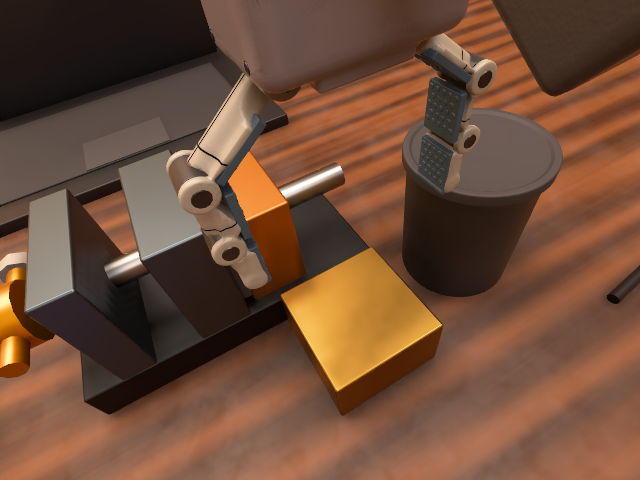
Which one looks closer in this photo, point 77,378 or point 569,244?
point 77,378

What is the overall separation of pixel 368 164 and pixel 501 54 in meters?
0.369

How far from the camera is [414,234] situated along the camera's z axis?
304 millimetres

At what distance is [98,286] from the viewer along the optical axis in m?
0.241

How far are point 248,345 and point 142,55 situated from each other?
0.632m

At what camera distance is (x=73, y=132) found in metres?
0.578

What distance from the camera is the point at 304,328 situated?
0.266 metres

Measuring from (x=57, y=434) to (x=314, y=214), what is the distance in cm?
28.7

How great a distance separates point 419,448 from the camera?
0.255 m

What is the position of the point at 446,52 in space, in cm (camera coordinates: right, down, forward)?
(5.0, -7.4, 14.2)

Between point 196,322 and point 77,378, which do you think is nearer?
point 196,322

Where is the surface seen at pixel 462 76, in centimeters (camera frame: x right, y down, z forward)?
(6.1, -7.0, 15.5)

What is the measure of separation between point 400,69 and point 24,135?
2.097ft

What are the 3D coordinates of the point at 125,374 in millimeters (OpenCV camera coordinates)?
(-147, 102, 273)

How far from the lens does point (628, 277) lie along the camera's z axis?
31.4 cm

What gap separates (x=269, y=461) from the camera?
0.261 m

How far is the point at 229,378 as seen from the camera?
0.305 metres

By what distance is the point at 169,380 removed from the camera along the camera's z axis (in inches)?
12.02

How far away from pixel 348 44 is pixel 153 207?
0.189m

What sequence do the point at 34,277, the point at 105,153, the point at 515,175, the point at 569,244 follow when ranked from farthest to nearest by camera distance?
1. the point at 105,153
2. the point at 569,244
3. the point at 515,175
4. the point at 34,277

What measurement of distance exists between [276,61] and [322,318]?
0.668 ft

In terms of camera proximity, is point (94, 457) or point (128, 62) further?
point (128, 62)

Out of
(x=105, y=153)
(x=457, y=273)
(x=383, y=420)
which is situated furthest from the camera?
(x=105, y=153)
